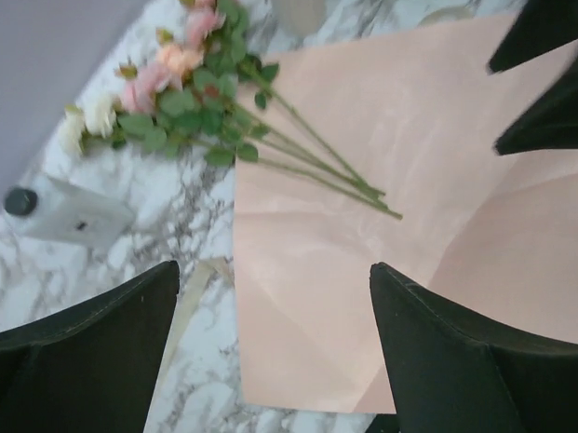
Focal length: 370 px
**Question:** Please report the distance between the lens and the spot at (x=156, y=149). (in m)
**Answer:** 0.568 m.

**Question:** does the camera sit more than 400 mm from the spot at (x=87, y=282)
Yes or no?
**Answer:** Yes.

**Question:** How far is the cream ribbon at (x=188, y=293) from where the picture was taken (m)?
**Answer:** 0.548 m.

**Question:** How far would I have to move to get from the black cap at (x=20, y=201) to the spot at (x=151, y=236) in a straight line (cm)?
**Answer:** 18.8 cm.

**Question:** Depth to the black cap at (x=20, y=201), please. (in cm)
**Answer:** 42.3 cm.

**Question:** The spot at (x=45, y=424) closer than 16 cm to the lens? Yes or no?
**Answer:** Yes.

